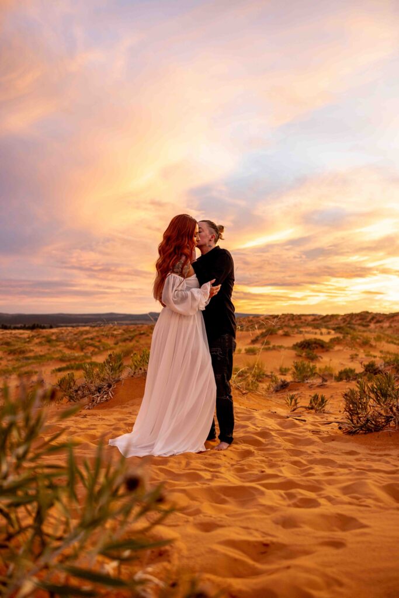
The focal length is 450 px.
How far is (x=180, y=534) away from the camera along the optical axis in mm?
2852

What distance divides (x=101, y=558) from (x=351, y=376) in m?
12.7

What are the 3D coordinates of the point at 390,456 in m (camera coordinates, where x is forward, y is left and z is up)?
(5.27, -2.21, -1.83)

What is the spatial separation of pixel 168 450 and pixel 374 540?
2.64 meters

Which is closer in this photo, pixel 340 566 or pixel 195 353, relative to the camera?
pixel 340 566

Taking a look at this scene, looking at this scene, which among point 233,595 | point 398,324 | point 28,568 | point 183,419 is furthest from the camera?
point 398,324

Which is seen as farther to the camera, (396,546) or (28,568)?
(396,546)

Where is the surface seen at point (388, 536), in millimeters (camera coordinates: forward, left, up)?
(2877, -1197, -1505)

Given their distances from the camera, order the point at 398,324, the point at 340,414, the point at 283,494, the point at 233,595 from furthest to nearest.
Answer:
the point at 398,324
the point at 340,414
the point at 283,494
the point at 233,595

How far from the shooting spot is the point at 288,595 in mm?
2170

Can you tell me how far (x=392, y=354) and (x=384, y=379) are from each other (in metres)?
16.0

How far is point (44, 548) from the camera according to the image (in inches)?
53.7

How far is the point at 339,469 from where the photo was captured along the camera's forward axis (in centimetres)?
467

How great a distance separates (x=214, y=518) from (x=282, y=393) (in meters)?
8.81

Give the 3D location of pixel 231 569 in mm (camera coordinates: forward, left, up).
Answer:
(2465, -171, -1464)

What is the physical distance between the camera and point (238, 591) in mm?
2205

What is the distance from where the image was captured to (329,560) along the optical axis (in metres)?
2.54

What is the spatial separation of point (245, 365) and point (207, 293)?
11.2 metres

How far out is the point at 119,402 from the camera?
895 cm

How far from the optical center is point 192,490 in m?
3.77

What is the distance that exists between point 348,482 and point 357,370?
13.2 metres

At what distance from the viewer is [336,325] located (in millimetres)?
41438

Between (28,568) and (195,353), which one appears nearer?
(28,568)
